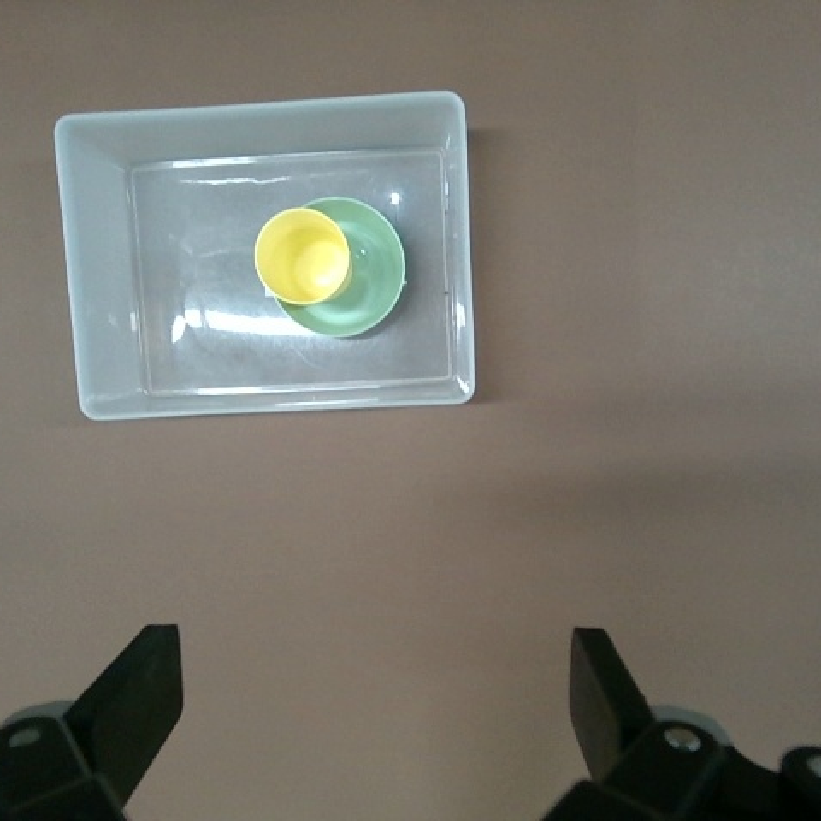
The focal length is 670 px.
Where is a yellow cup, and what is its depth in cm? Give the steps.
Position in the image: (300, 255)
Endpoints: (302, 207), (302, 303)
Size in the image = 303 - 207 = 96 px
Actual size ~ 7.7 cm
Depth = focal length * actual size / size in the image = 670 * 7.7 / 96 = 53.7 cm
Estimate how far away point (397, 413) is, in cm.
63.2
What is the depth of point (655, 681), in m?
0.651
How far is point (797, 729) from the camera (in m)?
0.653
